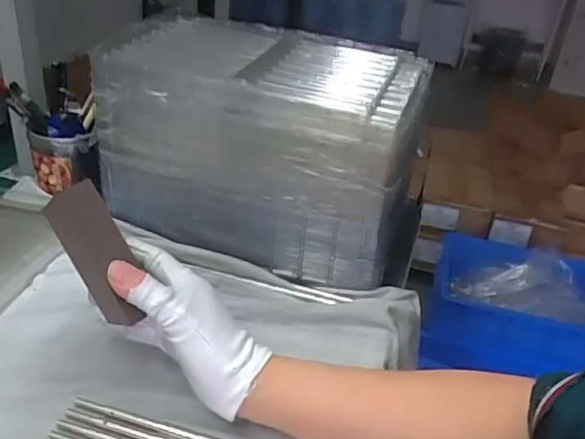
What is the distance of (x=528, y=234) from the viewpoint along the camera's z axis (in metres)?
1.615

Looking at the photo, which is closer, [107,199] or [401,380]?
[401,380]

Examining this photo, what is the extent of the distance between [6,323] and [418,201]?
137.6 centimetres

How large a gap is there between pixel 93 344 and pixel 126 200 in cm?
15.6

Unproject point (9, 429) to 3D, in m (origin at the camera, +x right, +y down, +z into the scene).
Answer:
(-0.193, 0.143, 0.386)

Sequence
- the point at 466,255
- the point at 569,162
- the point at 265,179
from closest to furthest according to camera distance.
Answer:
1. the point at 265,179
2. the point at 466,255
3. the point at 569,162

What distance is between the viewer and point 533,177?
5.630ft

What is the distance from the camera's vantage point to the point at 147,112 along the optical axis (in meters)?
0.501

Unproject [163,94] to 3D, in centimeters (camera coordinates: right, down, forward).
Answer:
(-11.0, -10.6, 49.2)

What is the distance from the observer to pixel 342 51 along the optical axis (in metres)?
0.586

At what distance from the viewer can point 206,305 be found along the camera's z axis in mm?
383

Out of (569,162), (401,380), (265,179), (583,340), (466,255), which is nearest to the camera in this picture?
(401,380)

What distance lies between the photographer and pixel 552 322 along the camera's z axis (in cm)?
127.4

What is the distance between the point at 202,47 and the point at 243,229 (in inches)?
7.04

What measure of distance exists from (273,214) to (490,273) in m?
1.127

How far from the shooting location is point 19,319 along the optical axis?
46.8cm

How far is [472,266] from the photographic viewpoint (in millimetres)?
1510

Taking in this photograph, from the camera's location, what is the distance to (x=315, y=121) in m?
0.461

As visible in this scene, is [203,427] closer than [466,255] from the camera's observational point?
Yes

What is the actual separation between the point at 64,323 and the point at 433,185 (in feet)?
4.549

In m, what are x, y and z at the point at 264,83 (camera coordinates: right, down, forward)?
(-0.023, -0.112, 0.480)

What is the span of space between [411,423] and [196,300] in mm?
160

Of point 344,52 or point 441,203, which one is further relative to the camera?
point 441,203
